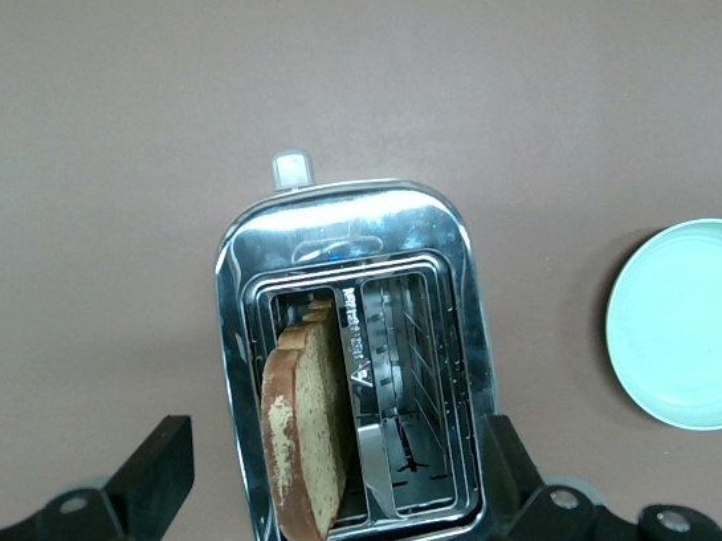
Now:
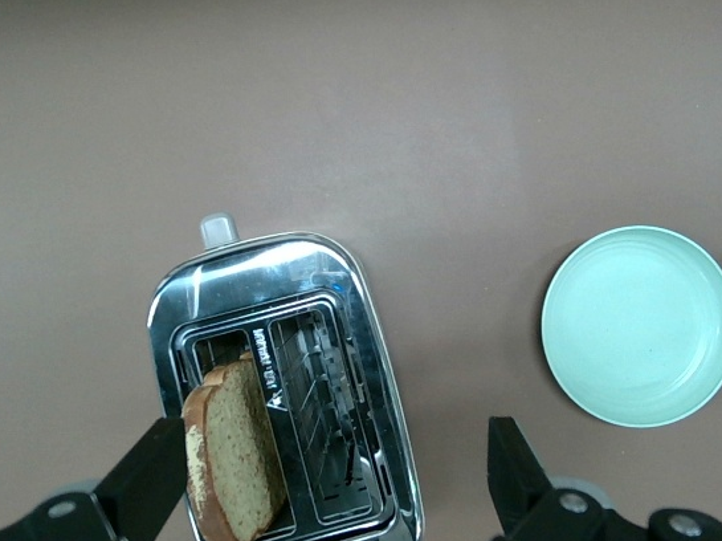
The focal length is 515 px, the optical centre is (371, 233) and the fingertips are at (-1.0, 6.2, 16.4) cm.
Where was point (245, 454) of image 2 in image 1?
[321, 432]
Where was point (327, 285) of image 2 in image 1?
[436, 245]
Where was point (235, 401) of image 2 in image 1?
[313, 369]
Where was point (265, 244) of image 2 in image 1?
[368, 189]
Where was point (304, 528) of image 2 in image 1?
[377, 518]
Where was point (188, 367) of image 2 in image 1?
[258, 326]
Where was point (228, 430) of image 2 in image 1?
[310, 403]
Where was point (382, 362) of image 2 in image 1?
[485, 340]
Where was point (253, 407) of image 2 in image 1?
[325, 377]
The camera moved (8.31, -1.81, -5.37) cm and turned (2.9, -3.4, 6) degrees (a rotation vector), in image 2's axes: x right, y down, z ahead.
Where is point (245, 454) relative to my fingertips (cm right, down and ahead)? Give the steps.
In image 1: (321, 432)
Lens distortion: small
Without the rotation = (321, 432) rotated by (-2.9, 3.4, -6) degrees = (374, 465)
Disparity in x = 374 - 245 = 129 px
Pixels from centre = 374 - 371 = 3 px
Depth = (focal length · move right - pixels from centre · move ahead) / disparity = (515 · 8.31 - 3 · (-5.37)) / 129 = (4279.65 - (-16.11)) / 129 = 4295.76 / 129 = 33.3 cm
Right of the camera = (x - centre x) · depth / focal length = (245 - 371) · 33.3 / 515 = -8.1 cm
Down from the camera = (y - centre y) · depth / focal length = (454 - 233) · 33.3 / 515 = 14.3 cm
From the fingertips = (right, down, depth) - fingertips = (-8.1, 14.3, 33.3) - (-1.0, 6.2, 16.4) = (-7.1, 8.1, 16.9) cm
Between the fingers? no
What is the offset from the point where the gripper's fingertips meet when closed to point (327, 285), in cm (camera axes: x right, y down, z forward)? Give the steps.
In image 1: (436, 245)
Lens distortion: small
Without the rotation = (436, 245) rotated by (-2.9, 3.4, -6) degrees = (470, 263)
Disparity in x = 470 - 327 = 143 px
Pixels from centre = 470 - 371 = 99 px
Depth = (focal length · move right - pixels from centre · move ahead) / disparity = (515 · 8.31 - 99 · (-5.37)) / 143 = (4279.65 - (-531.63)) / 143 = 4811.28 / 143 = 33.6 cm
Right of the camera = (x - centre x) · depth / focal length = (327 - 371) · 33.6 / 515 = -2.9 cm
Down from the camera = (y - centre y) · depth / focal length = (285 - 233) · 33.6 / 515 = 3.4 cm
From the fingertips = (right, down, depth) - fingertips = (-2.9, 3.4, 33.6) - (-1.0, 6.2, 16.4) = (-1.9, -2.8, 17.2) cm
Between the fingers? no
